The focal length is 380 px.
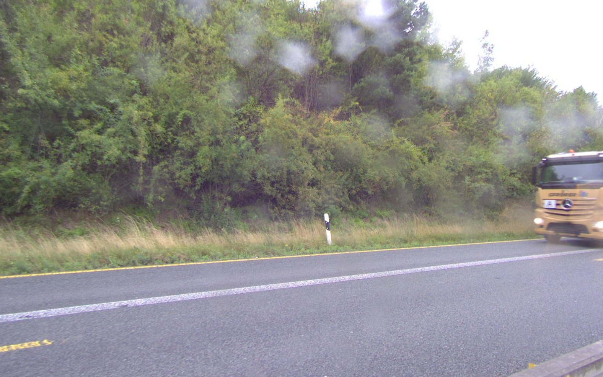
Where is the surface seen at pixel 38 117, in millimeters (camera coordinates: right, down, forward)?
(-7819, -2028, 10973)

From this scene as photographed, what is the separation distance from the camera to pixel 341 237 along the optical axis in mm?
11621

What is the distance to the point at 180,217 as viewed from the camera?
39.1 ft

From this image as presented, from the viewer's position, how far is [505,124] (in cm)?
3281

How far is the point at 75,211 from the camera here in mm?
10622

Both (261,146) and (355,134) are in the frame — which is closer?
(261,146)

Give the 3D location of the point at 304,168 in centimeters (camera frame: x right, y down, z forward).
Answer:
(10, -72, 1446)

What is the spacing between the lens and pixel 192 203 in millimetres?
12845

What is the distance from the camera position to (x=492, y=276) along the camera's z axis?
7.32m

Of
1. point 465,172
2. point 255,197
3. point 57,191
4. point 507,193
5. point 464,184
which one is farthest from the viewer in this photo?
point 507,193

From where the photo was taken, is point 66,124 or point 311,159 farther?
point 311,159

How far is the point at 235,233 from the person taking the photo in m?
10.3

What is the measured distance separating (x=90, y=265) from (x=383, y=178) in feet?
39.2

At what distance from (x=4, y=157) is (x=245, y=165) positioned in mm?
7280

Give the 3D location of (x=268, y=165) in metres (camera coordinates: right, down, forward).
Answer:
(-1.14, -0.76, 13.03)

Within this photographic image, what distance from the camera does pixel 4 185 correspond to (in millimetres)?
9759

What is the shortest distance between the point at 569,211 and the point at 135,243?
15.2m

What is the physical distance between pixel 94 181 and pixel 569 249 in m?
14.4

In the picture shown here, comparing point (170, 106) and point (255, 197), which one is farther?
point (255, 197)

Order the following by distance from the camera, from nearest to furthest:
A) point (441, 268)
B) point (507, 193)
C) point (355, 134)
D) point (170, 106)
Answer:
point (441, 268) < point (170, 106) < point (355, 134) < point (507, 193)

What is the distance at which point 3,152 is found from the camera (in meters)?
9.10

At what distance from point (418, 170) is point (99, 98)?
42.8 feet

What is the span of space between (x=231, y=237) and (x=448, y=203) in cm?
1351
